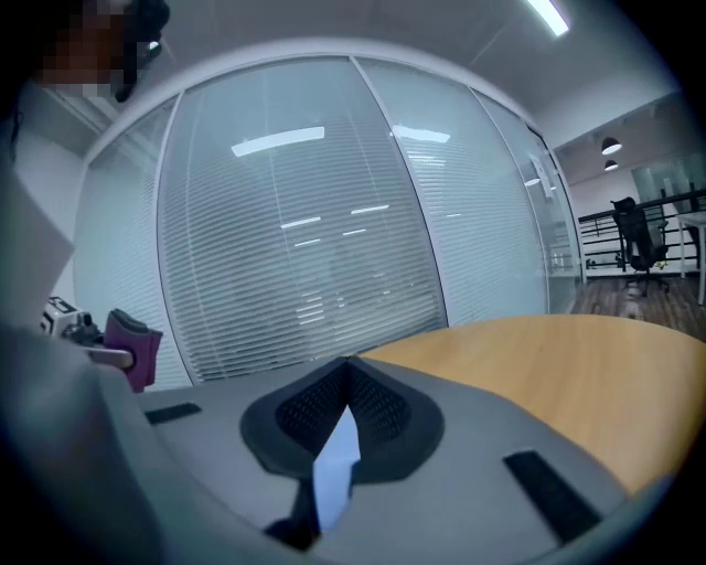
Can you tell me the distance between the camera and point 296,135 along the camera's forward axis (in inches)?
21.73

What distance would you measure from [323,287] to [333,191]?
35.6 centimetres

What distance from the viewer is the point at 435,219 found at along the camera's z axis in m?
0.640

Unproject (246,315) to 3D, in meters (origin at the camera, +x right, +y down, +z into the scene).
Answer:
(-0.369, 0.134, 0.518)

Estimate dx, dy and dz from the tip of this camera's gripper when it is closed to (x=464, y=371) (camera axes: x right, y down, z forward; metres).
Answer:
(0.266, 0.165, 0.202)

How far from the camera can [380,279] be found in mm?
601

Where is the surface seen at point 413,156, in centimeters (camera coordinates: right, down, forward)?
(27.7, -54.7, 63.2)

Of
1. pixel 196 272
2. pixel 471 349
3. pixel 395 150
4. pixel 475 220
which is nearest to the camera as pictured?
pixel 471 349

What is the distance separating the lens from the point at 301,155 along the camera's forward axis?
0.557m

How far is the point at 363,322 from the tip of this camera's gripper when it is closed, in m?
0.497

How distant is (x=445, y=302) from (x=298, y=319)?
1.867 ft

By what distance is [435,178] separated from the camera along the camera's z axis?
2.131 ft

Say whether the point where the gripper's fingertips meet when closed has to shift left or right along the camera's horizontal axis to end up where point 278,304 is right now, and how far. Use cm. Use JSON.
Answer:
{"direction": "left", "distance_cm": 24.5}

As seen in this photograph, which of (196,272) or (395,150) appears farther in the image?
(395,150)

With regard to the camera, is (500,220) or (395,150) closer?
(395,150)

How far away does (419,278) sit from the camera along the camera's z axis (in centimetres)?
63.0

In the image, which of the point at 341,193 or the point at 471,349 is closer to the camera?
the point at 471,349

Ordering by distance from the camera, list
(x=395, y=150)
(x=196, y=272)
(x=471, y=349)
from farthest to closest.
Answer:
(x=395, y=150), (x=196, y=272), (x=471, y=349)

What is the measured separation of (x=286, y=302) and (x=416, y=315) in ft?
1.612

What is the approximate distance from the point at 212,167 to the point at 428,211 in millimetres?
922

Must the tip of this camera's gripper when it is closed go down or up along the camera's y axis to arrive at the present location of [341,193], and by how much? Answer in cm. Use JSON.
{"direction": "up", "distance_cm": 36.3}

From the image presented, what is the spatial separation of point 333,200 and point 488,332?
687mm

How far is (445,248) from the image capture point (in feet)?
2.114

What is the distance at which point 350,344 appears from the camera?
577mm

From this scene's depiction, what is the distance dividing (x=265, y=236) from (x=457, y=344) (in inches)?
28.05

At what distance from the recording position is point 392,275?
61.0cm

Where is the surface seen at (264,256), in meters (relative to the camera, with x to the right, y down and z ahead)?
(-0.303, -0.070, 0.533)
